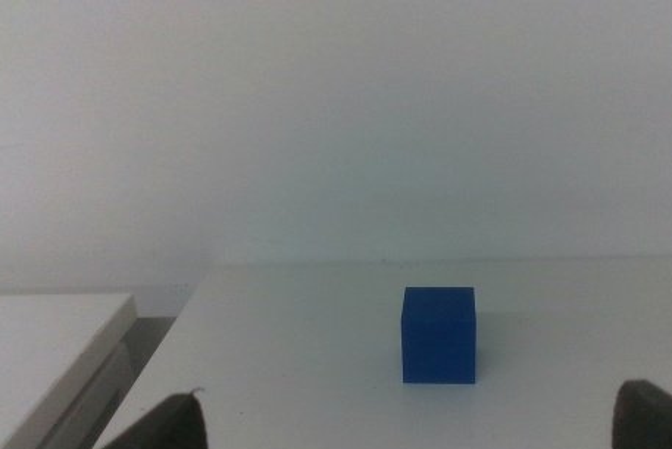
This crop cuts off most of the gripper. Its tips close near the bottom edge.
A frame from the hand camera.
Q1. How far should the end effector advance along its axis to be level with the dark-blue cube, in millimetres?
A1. 291 mm

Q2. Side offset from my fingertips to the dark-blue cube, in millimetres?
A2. 30 mm right

